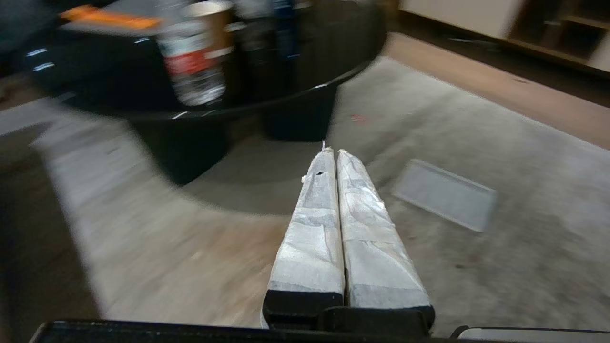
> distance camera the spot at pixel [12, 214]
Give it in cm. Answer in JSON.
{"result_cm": 93.6}
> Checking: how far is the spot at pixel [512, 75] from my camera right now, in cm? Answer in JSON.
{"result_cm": 146.2}
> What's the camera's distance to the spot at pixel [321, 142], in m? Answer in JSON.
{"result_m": 1.123}
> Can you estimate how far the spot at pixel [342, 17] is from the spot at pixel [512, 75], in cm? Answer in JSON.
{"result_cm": 109.2}
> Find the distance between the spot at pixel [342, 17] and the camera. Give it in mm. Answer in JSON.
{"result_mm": 834}
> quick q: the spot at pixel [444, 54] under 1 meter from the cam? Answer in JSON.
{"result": false}
